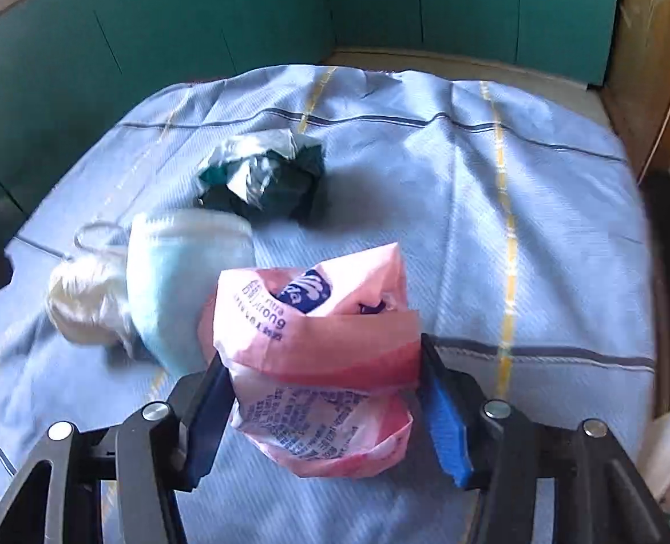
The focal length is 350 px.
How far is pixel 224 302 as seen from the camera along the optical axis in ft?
0.307

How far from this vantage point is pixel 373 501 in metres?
0.117

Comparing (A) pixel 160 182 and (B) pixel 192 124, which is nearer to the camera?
(A) pixel 160 182

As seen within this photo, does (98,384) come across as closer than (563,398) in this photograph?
No

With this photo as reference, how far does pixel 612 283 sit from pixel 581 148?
125 millimetres

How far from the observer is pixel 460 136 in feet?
0.723

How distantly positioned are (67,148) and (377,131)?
2.254ft

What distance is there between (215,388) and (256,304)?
2.5 centimetres

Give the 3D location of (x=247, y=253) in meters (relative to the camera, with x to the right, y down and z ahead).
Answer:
(-0.034, -0.007, 0.135)

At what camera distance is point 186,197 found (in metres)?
0.223

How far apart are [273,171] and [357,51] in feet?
5.381

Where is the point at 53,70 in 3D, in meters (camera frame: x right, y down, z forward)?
(-0.564, -0.394, 0.443)

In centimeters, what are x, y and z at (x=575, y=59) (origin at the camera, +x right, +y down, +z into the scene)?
(103.3, -88.4, 102.8)

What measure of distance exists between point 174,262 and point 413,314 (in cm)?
8.6

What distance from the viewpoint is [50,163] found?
52.3 cm

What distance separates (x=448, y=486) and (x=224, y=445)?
0.096m

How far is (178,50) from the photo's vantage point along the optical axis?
72.4 cm

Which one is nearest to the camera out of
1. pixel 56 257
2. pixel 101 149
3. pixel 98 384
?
pixel 98 384

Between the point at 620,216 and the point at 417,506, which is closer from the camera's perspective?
the point at 417,506

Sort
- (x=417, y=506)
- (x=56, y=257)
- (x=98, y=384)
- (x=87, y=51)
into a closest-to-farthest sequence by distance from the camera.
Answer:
1. (x=417, y=506)
2. (x=98, y=384)
3. (x=56, y=257)
4. (x=87, y=51)

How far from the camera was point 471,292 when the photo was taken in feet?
0.532

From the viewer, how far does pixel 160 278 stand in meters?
0.118

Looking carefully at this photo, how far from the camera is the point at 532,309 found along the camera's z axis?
150mm
